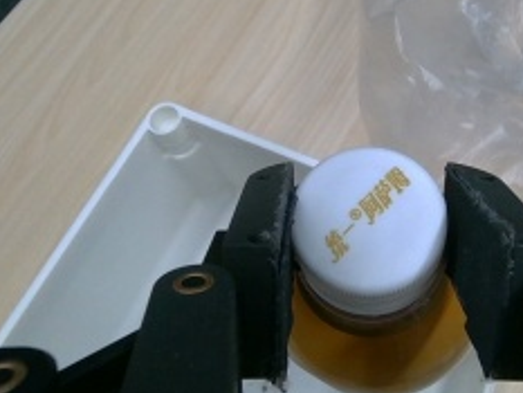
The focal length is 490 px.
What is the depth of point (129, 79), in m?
0.366
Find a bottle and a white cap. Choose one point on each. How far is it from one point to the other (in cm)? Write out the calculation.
Bottle: at (378, 340), depth ≈ 10.3 cm
White cap: at (369, 232), depth ≈ 9.1 cm
Difference across the image ≈ 2.4 cm
Depth difference = 10.3 − 9.1 = 1.2 cm
Straight-line distance = √(difference across the image² + depth difference²) = √(2.4² + 1.2²) = 2.7 cm
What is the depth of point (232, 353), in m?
0.057
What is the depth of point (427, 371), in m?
0.108
